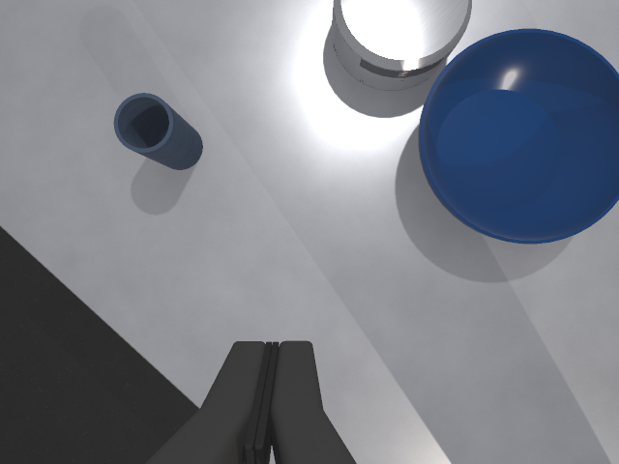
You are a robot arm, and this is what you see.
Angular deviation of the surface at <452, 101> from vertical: 48°
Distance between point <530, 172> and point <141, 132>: 10.2 in
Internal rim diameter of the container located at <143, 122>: 1.2 in
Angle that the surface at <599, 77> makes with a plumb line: 18°
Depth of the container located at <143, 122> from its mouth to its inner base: 1.8 in
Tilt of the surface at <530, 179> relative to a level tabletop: 0°
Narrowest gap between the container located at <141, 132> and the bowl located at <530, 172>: 5.6 in
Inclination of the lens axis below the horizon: 88°
